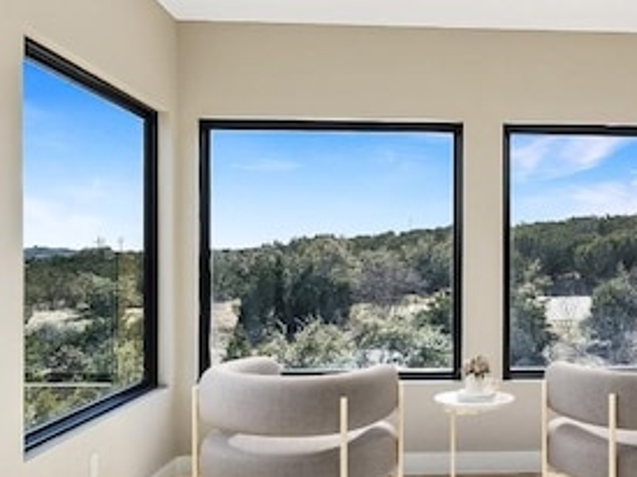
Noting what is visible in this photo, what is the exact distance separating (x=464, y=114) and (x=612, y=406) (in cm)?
206

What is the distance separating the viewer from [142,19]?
419cm

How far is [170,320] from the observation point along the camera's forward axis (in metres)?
4.68

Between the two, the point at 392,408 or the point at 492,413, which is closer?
the point at 392,408

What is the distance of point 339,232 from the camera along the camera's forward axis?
477cm

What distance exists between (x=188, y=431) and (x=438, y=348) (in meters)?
1.51

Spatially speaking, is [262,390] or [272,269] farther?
[272,269]

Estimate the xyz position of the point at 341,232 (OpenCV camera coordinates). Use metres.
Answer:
(0.15, -0.03, 4.78)

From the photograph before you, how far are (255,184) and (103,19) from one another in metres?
1.40

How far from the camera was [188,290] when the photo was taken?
15.6 ft

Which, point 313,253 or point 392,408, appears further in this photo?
point 313,253

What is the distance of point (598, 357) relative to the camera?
4.59 metres

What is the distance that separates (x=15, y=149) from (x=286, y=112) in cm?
194

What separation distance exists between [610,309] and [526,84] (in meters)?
1.47

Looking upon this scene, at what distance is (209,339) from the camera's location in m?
4.81

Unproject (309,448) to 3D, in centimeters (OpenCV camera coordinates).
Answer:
(-3, 91, 350)

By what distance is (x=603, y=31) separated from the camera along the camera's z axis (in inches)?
173

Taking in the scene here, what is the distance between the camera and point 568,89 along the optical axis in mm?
4455

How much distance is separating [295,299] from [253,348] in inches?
14.7

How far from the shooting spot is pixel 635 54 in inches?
174

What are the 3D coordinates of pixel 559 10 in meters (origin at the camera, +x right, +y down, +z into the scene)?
(1.30, -1.24, 4.08)
